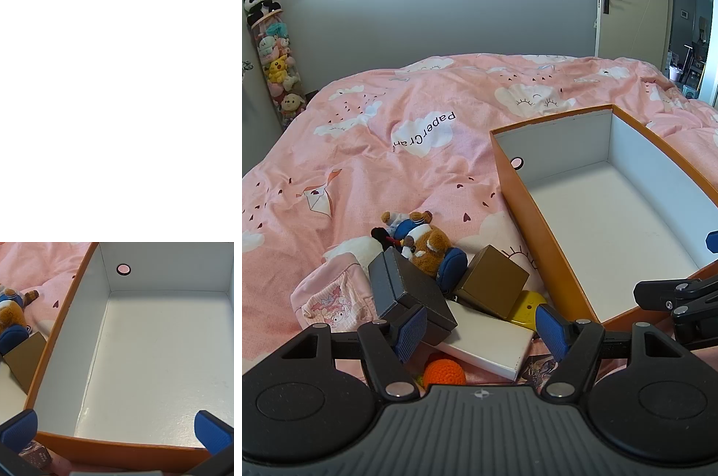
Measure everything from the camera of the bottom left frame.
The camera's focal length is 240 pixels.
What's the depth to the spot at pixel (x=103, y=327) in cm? 36.3
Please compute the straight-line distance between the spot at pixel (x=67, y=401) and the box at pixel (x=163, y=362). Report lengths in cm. 12.9
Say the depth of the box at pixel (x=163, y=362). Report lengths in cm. 30.7
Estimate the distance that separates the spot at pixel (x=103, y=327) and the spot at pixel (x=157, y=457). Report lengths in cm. 23.4
